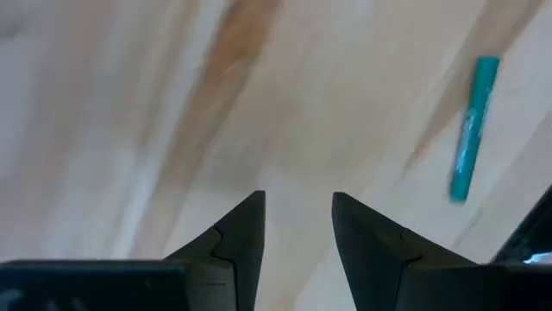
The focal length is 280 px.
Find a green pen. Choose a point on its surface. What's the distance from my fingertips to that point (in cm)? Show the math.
Where the fingertips would meet: at (303, 206), depth: about 11.0 cm
Green pen: at (473, 130), depth: about 13.5 cm
Forward = object depth - fingertip depth = 13.5 - 11.0 = 2.5 cm
Right of the fingertips: about 8.6 cm
Down from the fingertips: about -3.3 cm
Distance = sqrt(forward^2 + right^2 + down^2) = sqrt(2.5^2 + 8.6^2 + (-3.3)^2) = 9.5 cm
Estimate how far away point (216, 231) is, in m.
0.071
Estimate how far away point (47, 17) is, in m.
0.070
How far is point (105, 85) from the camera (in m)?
0.080
